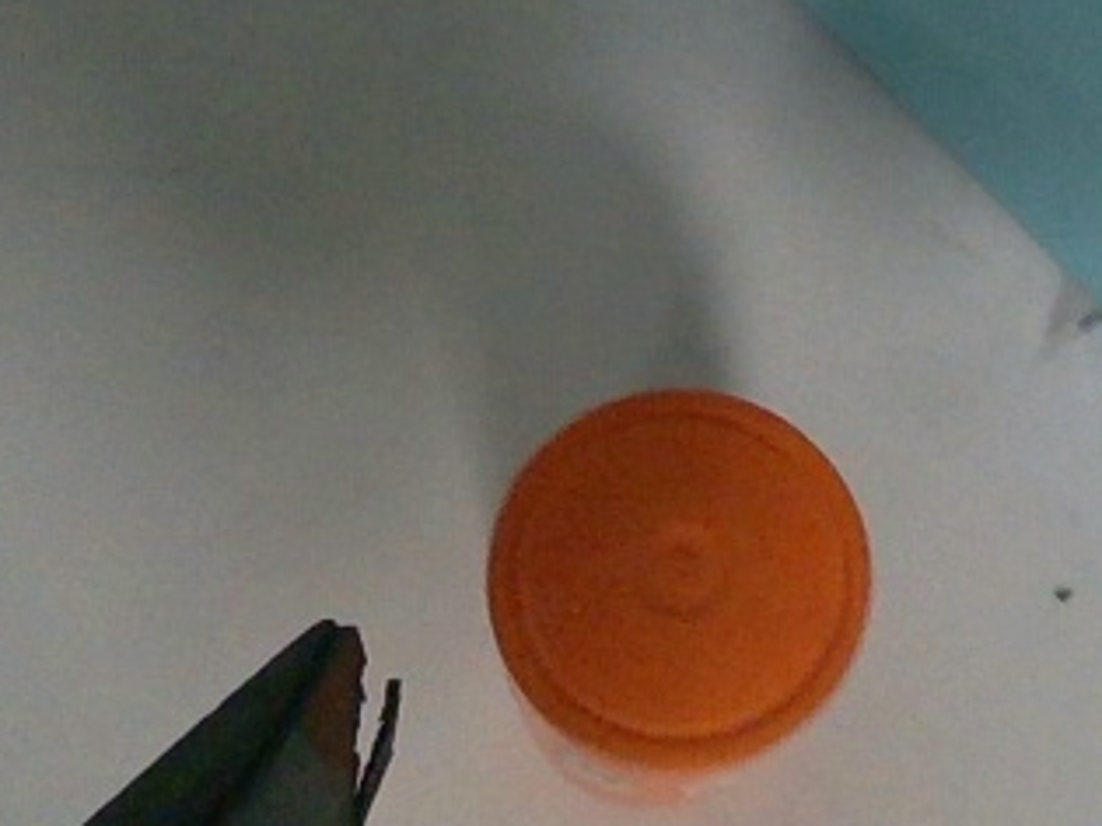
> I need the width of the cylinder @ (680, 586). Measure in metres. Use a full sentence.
Edge to edge, the cylinder @ (680, 586) spans 0.044 metres.
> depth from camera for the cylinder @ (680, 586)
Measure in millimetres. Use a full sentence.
Looking through the camera, the cylinder @ (680, 586) is about 163 millimetres away.
